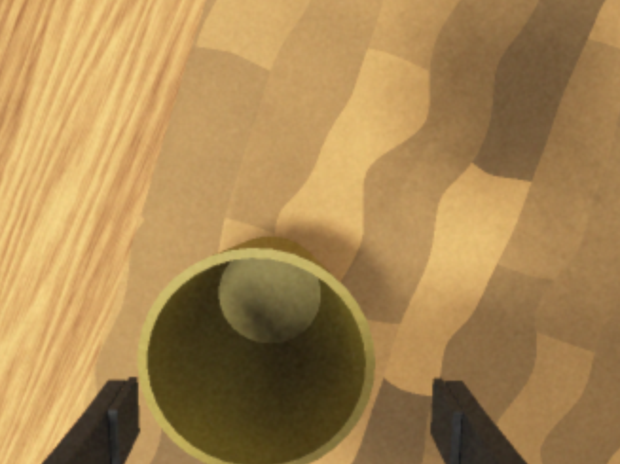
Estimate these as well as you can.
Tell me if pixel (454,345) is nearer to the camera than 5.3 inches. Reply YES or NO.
NO
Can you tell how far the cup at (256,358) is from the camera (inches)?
11.3 inches
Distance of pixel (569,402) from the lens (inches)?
12.3 inches
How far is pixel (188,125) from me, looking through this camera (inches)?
11.5 inches
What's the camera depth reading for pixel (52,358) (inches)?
12.1 inches
